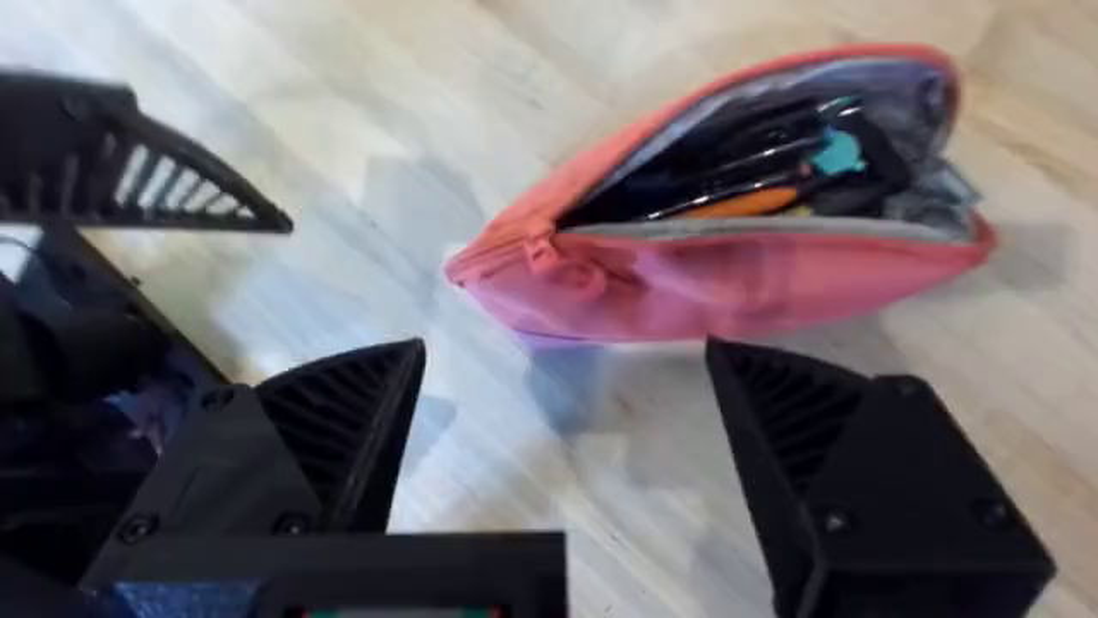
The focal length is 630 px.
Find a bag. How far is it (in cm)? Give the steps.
Location: (592, 268)
Opposite edges: (448, 274), (943, 157)
Span in pixels = √((943 − 448)² + (274 − 157)²) = 509 px
Actual span ≈ 21.0 cm
Distance = focal length × actual span ÷ span in pixels = 630 × 21.0 ÷ 509 = 26.0 cm
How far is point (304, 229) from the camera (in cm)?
38.9
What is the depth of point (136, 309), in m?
0.42
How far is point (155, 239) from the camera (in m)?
0.42
